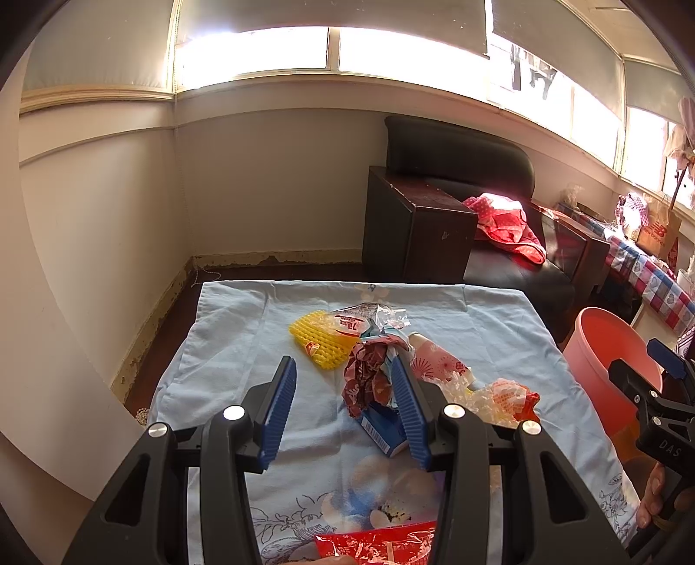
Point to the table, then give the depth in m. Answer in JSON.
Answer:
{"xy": [226, 348], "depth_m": 0.293}

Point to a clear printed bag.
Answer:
[369, 317]

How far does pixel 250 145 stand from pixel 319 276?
740 millimetres

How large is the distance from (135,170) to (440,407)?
3.833ft

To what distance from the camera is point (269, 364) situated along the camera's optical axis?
282mm

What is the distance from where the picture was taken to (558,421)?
8.27 inches

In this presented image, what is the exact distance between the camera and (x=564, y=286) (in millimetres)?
749

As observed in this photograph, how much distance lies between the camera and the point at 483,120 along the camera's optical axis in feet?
3.323

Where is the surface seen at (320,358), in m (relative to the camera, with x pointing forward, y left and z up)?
(0.277, 0.026, -0.066)

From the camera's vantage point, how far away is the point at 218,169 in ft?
3.517

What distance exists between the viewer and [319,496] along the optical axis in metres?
0.168

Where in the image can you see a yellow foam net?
[319, 339]

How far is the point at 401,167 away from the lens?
1.009 m

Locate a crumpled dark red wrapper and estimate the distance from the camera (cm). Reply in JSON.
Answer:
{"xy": [367, 378], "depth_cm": 19.7}

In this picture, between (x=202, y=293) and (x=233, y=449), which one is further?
(x=202, y=293)

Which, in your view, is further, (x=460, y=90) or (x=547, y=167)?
(x=547, y=167)

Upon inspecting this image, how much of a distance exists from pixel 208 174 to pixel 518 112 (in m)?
1.750

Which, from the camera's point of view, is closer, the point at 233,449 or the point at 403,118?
the point at 233,449

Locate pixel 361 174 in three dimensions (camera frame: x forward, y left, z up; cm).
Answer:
(119.3, -7.9, 57.9)

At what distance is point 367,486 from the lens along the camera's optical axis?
17.8cm

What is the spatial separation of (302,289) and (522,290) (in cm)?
72.4

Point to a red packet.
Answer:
(378, 543)

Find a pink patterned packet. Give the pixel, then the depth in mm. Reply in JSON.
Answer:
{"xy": [439, 361], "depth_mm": 251}
